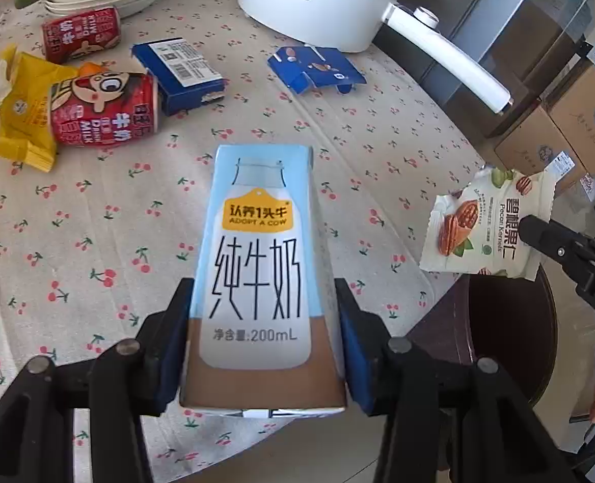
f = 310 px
Prompt: What distance separates the yellow wrapper located at (20, 112) from the camera?
[1] 6.6 in
[2] 4.7 in
[3] 3.3 in
[4] 2.4 in
Response: 1

Prompt: What distance separates the point at (434, 345) from the camera?
[1] 1.9 in
[2] 6.9 in
[3] 13.1 in
[4] 3.6 in
Response: 3

Prompt: What distance separates the point at (267, 363) from the camera?
[1] 6.7 in
[2] 3.4 in
[3] 1.7 in
Response: 2

Prompt: What distance separates the point at (312, 375) from the camera?
[1] 1.5 in
[2] 3.3 in
[3] 0.7 in
[4] 7.1 in
Response: 2

Prompt: What distance separates the point at (165, 344) from the camera?
[1] 2.1 in
[2] 4.2 in
[3] 3.0 in
[4] 6.0 in
Response: 3

